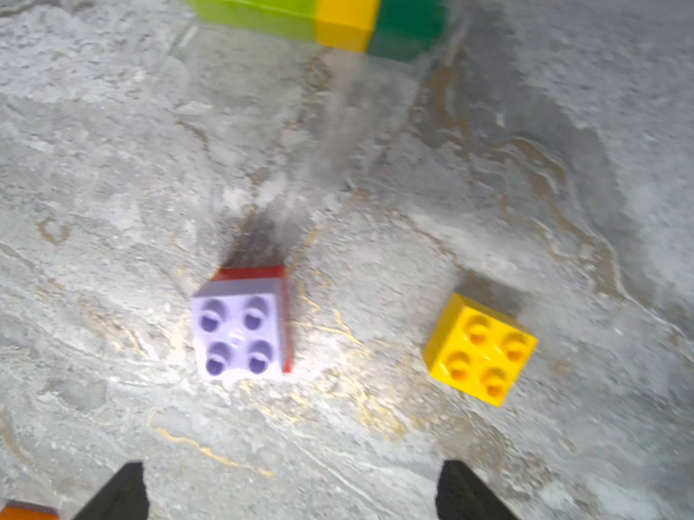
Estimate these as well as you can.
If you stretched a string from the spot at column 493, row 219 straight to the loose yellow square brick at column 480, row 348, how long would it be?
Approximately 5.2 cm.
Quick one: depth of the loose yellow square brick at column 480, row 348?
Maybe 17.2 cm.
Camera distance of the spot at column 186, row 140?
About 16.6 cm from the camera.
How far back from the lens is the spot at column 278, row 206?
About 17.4 cm from the camera.
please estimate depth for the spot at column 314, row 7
Approximately 13.0 cm.
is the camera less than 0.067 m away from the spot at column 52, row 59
no
